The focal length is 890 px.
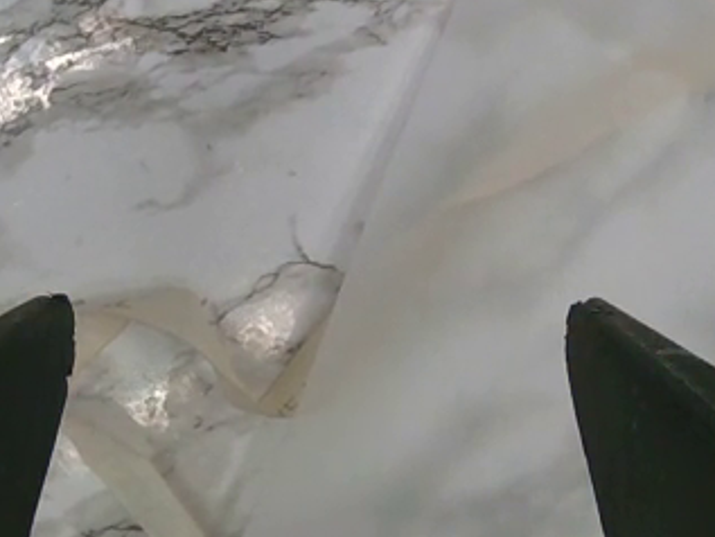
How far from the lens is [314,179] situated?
33.2cm

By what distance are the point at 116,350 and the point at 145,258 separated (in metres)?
0.036

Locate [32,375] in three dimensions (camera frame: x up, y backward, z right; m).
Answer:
(-0.016, -0.134, -0.049)

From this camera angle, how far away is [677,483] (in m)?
0.103

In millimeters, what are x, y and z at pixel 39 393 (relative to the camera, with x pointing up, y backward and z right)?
(-19, -137, -49)

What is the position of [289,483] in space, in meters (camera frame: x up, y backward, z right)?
(-0.084, -0.353, -0.027)

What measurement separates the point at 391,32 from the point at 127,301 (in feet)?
0.458

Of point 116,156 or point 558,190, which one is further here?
point 558,190

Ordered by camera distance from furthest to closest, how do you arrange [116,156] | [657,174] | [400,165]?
[657,174], [400,165], [116,156]

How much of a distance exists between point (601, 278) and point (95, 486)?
217 millimetres

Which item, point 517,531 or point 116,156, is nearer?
point 116,156

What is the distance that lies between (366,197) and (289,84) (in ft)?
0.170

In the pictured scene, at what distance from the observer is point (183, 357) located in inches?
13.11

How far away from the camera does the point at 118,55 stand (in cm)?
30.6

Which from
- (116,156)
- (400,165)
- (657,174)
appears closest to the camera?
(116,156)

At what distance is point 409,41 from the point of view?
1.087 ft

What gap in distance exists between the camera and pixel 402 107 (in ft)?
1.100

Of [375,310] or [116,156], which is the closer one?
[116,156]

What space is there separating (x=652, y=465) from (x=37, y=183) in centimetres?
25.2

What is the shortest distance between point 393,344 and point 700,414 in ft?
0.847

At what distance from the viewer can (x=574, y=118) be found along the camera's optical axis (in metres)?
0.354

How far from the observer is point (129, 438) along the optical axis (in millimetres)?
333

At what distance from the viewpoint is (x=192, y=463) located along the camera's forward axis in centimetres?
34.1
